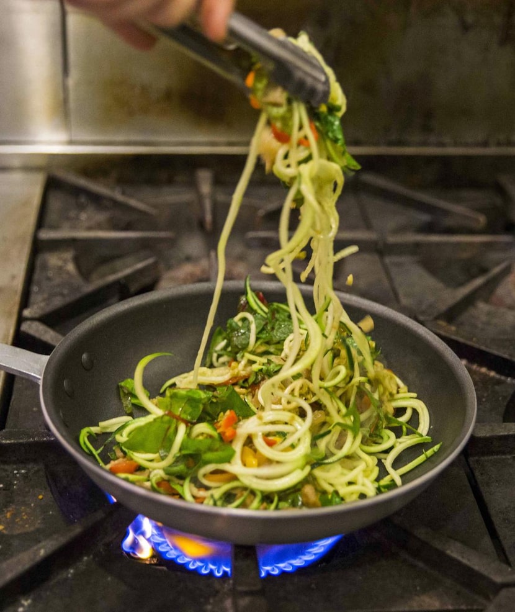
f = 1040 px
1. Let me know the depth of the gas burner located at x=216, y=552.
approx. 65cm
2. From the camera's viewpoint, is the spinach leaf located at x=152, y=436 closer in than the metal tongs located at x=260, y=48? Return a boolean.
false
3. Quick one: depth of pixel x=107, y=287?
approx. 88cm
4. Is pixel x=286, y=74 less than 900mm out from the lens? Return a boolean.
true
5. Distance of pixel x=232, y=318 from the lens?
approx. 79cm
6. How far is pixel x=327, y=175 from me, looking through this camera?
approx. 67cm
